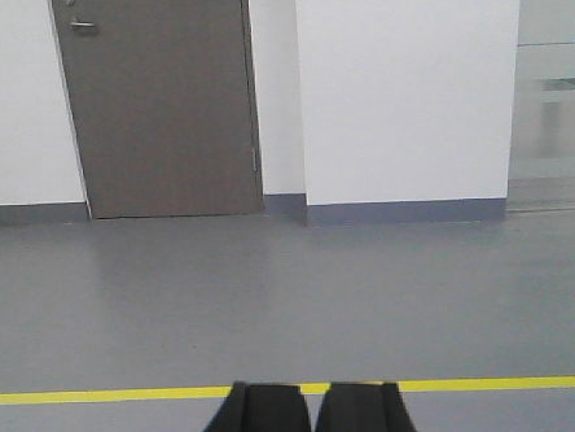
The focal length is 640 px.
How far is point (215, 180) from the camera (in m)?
3.275
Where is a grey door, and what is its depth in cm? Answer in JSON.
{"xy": [159, 96], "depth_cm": 312.8}
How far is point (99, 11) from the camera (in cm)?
299.2
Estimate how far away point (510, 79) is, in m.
2.834
